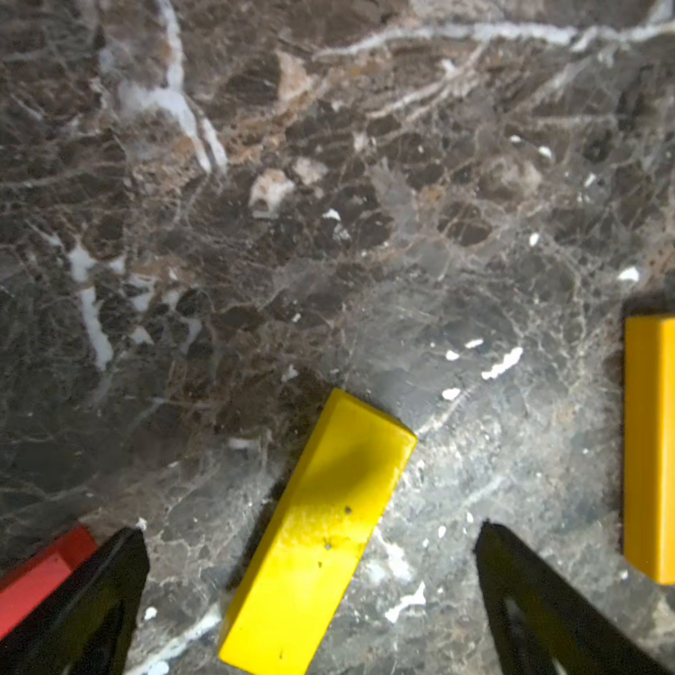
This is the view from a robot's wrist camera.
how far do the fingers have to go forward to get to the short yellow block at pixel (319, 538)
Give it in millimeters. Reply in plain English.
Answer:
To be level with the short yellow block at pixel (319, 538), the gripper must still advance 14 millimeters.
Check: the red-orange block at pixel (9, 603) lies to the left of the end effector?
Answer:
yes
